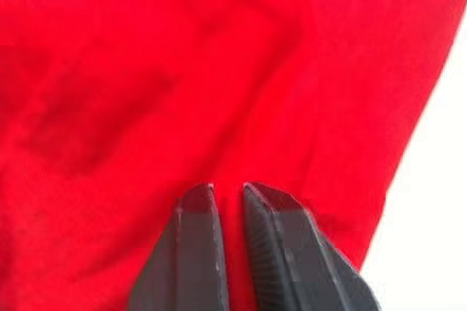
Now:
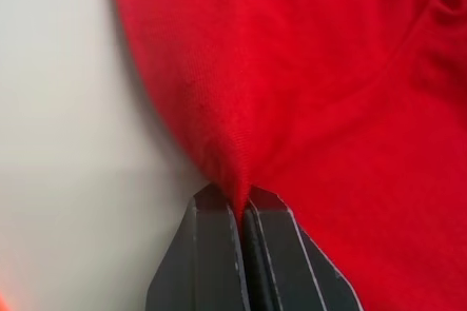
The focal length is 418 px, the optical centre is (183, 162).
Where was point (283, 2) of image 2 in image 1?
out of view
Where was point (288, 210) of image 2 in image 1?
on the gripper
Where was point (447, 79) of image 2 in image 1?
out of view
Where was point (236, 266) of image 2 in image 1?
on the gripper
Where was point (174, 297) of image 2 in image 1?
on the gripper
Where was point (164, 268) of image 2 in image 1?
on the gripper
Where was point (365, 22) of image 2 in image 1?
out of view
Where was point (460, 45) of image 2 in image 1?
out of view
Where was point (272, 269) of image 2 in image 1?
on the gripper
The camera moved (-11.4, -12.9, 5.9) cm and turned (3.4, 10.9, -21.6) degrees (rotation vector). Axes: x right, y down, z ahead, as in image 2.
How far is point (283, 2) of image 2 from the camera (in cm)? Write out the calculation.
In image 1: out of view, so can't triangulate
Depth by eye ≈ 13.5 cm
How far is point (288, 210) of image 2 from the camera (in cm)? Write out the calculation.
In image 1: it moves with the camera, so can't triangulate
Depth by eye ≈ 7.4 cm
